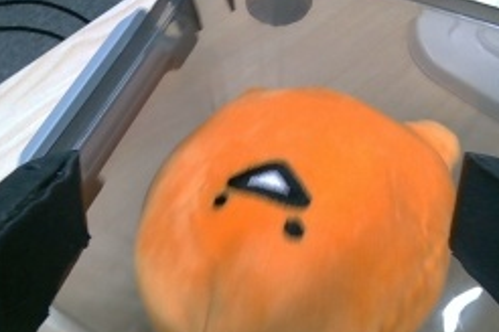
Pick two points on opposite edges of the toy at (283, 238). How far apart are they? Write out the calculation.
True size ≈ 10.5 cm
Opposite edges: (161, 171), (424, 315)
Size in pixels = sqrt((424 - 161)^2 + (315 - 171)^2) = 300 px
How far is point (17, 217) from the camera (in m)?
0.069
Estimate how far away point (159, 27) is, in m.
0.171
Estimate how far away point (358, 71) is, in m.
0.299
